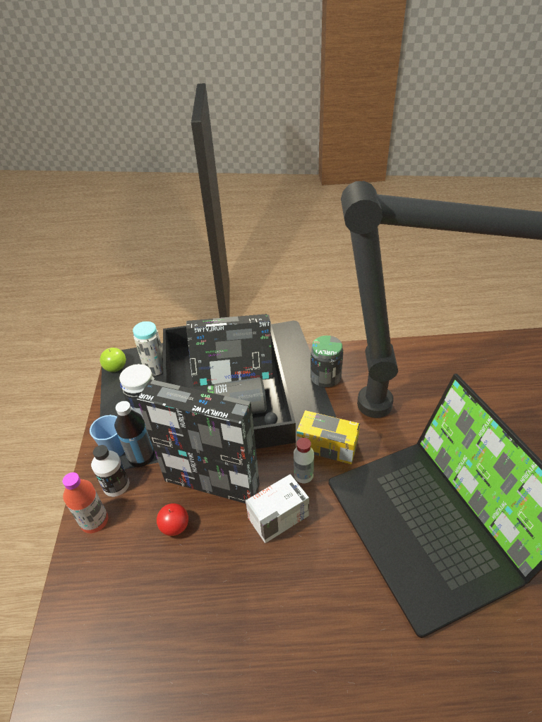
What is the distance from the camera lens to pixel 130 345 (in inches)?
103.46

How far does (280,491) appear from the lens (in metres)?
1.039

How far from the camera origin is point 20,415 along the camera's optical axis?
231.5 cm

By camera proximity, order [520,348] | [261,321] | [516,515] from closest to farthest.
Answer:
[516,515] → [261,321] → [520,348]

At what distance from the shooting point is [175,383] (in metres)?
1.371

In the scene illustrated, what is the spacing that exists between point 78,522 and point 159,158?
11.815 ft

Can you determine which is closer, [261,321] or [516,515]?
[516,515]

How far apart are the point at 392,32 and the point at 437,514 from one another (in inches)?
125.31

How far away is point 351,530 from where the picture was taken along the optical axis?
1.052 meters

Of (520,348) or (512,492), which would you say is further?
(520,348)

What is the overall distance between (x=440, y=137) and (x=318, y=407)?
3.132 meters

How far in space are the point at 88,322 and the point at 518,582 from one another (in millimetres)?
2414

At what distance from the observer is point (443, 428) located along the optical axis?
1.100m

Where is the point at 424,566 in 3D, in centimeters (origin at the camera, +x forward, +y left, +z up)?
(98.0, -29.5, -39.5)

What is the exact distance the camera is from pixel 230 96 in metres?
3.652

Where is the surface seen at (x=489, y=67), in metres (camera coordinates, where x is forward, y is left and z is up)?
(3.322, -1.423, 1.915)

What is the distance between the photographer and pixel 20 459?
7.022 ft
